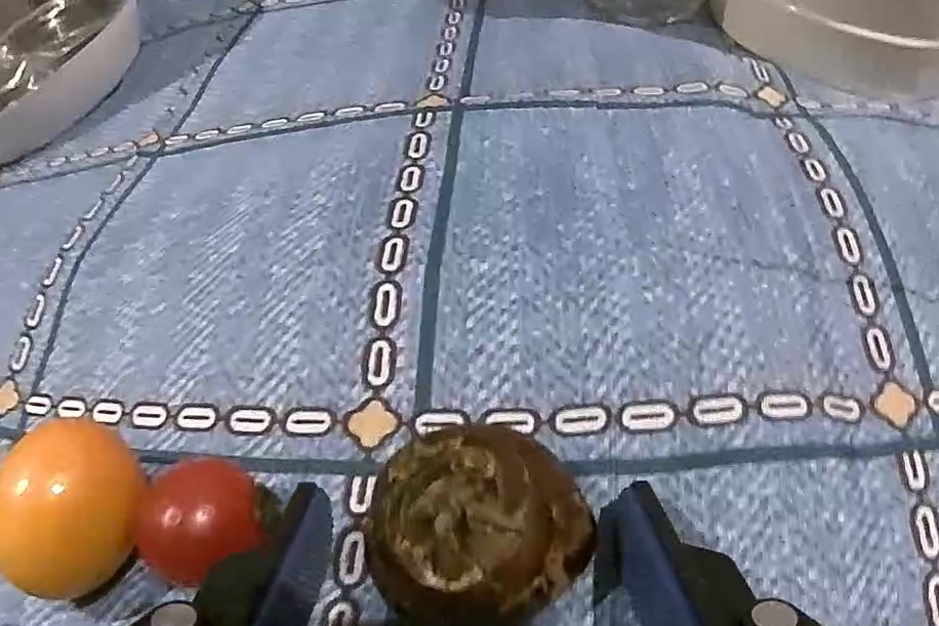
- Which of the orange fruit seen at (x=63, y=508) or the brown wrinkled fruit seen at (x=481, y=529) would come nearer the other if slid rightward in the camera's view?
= the orange fruit
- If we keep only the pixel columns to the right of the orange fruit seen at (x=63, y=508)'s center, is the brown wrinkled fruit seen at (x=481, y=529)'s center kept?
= yes
